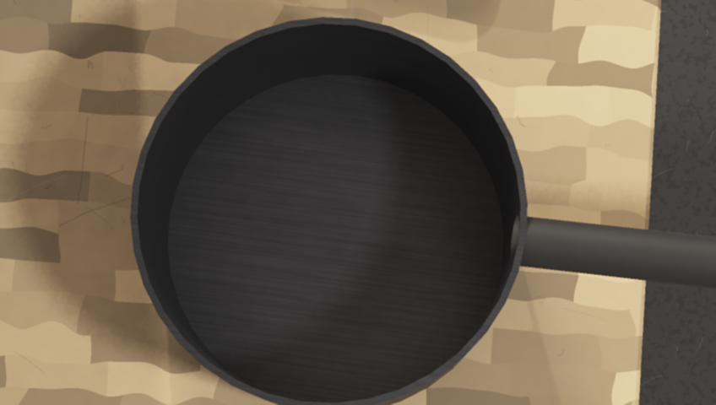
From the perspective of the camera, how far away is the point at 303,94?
944mm

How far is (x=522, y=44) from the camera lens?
0.950m

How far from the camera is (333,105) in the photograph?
0.943 meters

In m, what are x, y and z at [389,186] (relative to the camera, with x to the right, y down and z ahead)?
(0.015, -0.007, 0.936)

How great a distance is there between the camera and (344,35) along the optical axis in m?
0.872

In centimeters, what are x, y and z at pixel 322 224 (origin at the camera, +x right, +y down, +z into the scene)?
(-1.7, 1.1, 93.4)

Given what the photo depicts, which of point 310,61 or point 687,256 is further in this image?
point 310,61

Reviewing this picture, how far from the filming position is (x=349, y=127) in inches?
37.04

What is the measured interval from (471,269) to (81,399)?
0.635ft

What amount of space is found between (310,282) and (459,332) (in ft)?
0.243

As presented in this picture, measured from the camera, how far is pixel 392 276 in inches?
36.60

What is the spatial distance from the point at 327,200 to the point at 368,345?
0.072 m

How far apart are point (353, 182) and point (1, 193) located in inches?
6.64

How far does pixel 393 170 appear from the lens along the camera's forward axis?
3.076ft

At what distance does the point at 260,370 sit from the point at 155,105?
13.8cm

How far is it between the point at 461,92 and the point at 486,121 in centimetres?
1.8

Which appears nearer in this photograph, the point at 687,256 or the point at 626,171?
the point at 687,256

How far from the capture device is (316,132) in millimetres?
941

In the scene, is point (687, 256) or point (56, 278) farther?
point (56, 278)

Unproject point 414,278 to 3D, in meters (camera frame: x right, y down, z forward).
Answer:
(0.027, 0.036, 0.929)

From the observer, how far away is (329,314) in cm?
92.8
